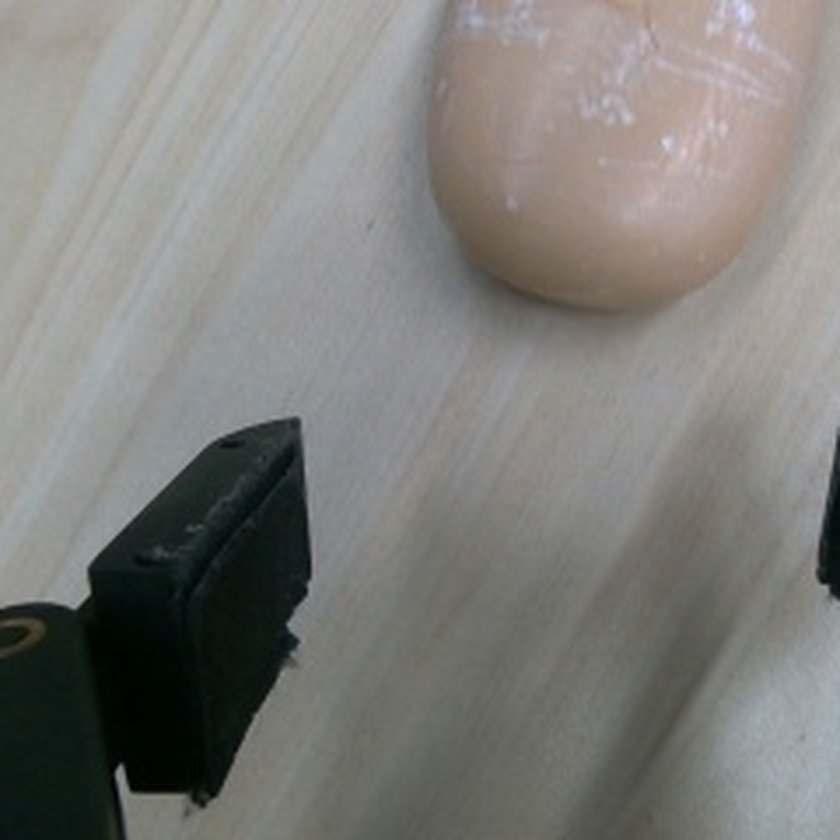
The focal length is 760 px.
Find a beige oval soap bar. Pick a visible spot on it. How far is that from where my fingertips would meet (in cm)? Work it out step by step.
Where the fingertips would meet: at (565, 470), depth ≈ 11.4 cm
Beige oval soap bar: at (617, 103), depth ≈ 10.8 cm
Forward = object depth - fingertip depth = 10.8 - 11.4 = -0.6 cm
Right of the fingertips ≈ 0.7 cm
Down from the fingertips ≈ -5.3 cm
Total distance = √(forward² + right² + down²) = √((-0.6)² + 0.7² + (-5.3)²) = 5.4 cm
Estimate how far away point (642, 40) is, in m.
0.11
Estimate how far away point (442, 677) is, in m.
0.13
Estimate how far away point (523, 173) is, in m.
0.11
